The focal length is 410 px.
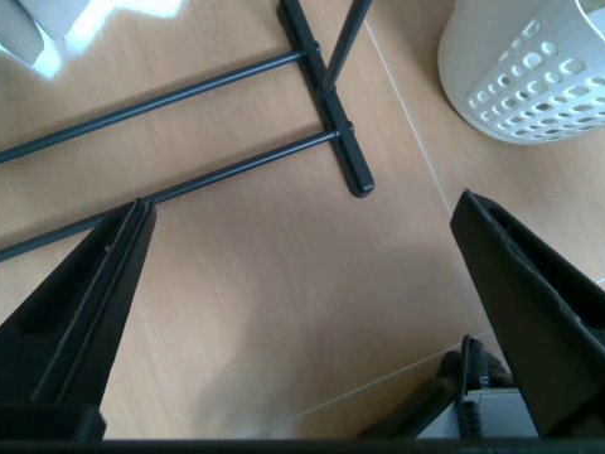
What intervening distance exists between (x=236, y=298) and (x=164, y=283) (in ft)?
0.417

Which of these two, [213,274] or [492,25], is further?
[213,274]

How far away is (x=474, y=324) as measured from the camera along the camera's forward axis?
76.3 centimetres

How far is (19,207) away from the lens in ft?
2.235

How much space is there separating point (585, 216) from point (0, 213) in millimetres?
1069

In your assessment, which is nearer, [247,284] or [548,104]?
[548,104]

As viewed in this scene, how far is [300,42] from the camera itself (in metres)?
0.761

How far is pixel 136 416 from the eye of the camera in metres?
0.665

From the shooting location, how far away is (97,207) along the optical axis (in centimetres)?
69.7

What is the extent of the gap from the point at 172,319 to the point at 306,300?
9.26 inches

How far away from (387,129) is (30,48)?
640mm

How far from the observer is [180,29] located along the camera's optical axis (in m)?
0.761

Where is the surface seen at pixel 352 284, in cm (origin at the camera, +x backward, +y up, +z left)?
(-74.3, -10.2, -8.7)

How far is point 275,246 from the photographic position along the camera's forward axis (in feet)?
2.406

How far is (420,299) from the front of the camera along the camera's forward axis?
756 mm

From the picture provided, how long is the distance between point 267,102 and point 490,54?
37.0 centimetres

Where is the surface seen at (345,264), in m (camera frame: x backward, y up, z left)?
(-0.746, -0.067, -0.077)

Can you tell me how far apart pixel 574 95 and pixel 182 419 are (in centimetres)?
76.0

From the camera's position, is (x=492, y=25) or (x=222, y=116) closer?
(x=492, y=25)

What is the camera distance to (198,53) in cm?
76.0

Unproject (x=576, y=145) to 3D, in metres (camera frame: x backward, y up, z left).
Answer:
(-0.834, 0.158, -0.530)
